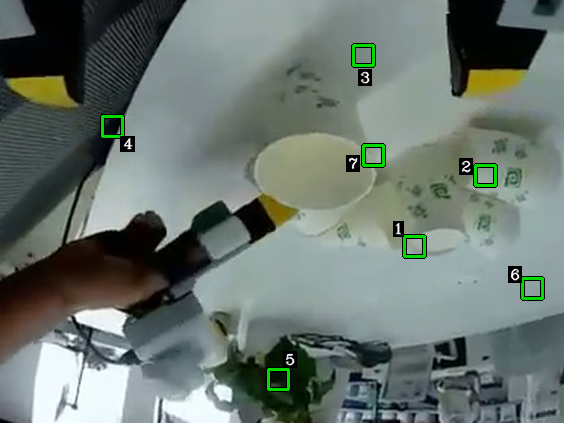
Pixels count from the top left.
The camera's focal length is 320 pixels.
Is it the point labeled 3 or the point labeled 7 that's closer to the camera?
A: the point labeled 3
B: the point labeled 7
A
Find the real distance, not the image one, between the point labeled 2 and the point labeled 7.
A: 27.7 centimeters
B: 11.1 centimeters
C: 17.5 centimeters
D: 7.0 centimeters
B
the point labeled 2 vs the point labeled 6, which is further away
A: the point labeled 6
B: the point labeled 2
A
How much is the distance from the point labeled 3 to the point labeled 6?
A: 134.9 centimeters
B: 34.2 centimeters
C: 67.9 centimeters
C
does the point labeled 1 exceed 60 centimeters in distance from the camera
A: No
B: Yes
A
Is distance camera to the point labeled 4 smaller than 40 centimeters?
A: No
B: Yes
B
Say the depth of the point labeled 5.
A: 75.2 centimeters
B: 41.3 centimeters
A
